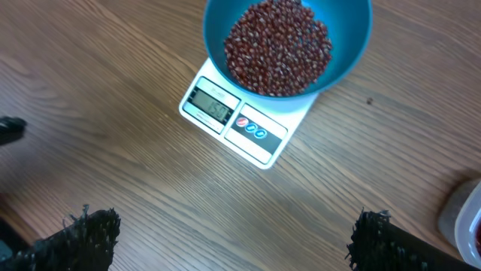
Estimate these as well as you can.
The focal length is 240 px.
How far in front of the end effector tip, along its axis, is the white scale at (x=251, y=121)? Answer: around 22.8 centimetres
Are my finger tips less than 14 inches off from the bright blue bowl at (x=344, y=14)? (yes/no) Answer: yes
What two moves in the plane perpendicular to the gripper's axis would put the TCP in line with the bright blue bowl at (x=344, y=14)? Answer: right by 11.6 centimetres, then up by 8.0 centimetres
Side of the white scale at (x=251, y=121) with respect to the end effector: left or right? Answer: right
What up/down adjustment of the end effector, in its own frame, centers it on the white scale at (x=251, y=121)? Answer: down by 4.7 centimetres
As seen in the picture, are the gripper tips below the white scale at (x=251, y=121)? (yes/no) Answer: yes
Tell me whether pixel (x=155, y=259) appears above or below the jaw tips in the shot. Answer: below
